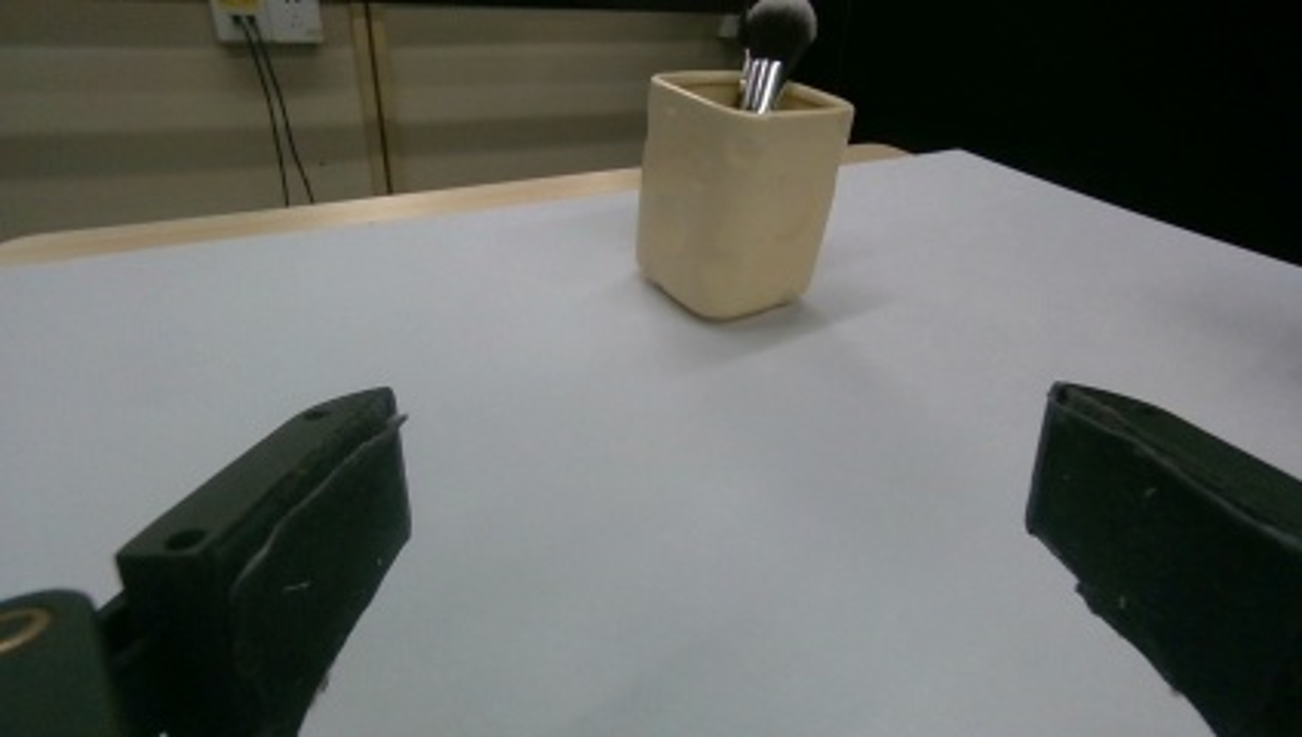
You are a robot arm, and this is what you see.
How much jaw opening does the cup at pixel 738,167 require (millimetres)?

96

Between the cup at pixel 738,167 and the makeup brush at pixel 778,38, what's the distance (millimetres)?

92

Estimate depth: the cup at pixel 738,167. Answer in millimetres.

298

